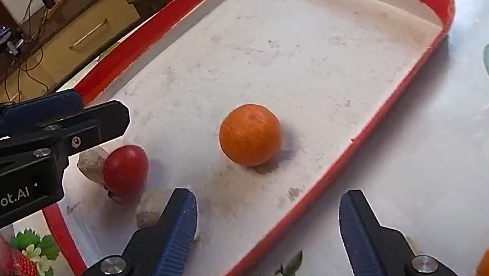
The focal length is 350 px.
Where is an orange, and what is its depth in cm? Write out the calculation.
Position in the image: (251, 132)
Edge pixels: (250, 103), (250, 166)
Size in pixels = 166 − 103 = 63 px
Physical size ≈ 3.6 cm
Distance from the camera = focal length × physical size ÷ size in pixels = 350 × 3.6 ÷ 63 = 20.0 cm
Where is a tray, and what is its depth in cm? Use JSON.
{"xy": [318, 36], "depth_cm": 26.5}
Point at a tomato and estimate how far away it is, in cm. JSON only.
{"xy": [124, 171], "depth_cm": 19.7}
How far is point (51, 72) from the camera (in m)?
1.508
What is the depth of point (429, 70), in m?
0.227
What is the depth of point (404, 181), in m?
0.184
